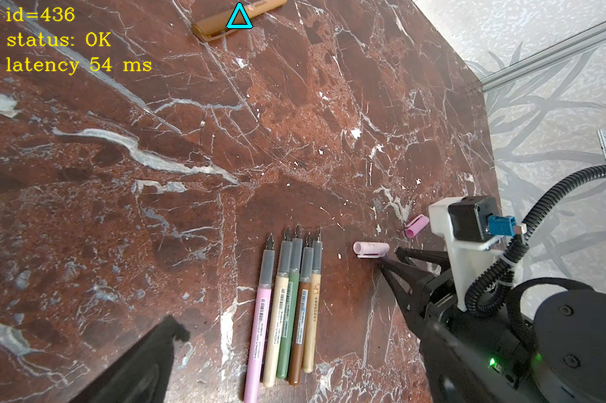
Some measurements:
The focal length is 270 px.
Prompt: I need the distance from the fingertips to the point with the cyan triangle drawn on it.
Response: about 27.8 cm

